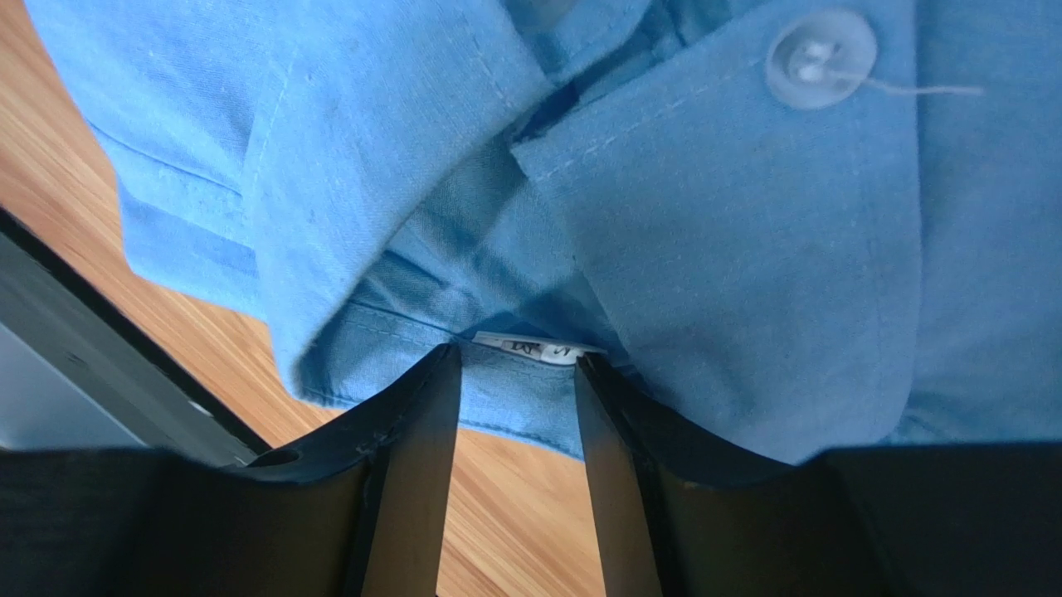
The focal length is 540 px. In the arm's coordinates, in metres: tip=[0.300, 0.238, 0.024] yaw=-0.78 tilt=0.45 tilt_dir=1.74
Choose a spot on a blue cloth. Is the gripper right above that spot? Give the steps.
Blue cloth: pixel (426, 171)
Where the gripper would land: (522, 358)
Error right in the image ≈ 0.001 m
Error up in the image ≈ 0.070 m
Image right, in the arm's axes = (cos(yaw), sin(yaw)) = (cos(-0.78), sin(-0.78)) = (0.711, -0.703)
Image up, in the arm's axes = (-sin(yaw), cos(yaw)) = (0.703, 0.711)
Move = error right × image right + error up × image up = 0.001 × (0.711, -0.703) + 0.070 × (0.703, 0.711) = (0.050, 0.049) m
Target = tip + move = (0.300, 0.238) + (0.050, 0.049) = (0.350, 0.287) m
Distance to move = √(0.050² + 0.049²) = 0.070 m
Lined up (within 0.02 m)? 0.070 ≥ 0.02, so no
